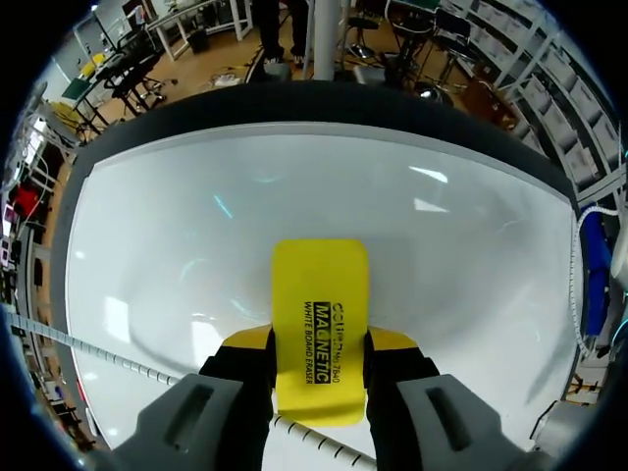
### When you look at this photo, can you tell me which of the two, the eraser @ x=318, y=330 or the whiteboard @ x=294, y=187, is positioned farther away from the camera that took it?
The whiteboard

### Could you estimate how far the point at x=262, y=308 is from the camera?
Approximately 123 millimetres

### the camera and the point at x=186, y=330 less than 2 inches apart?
Nope

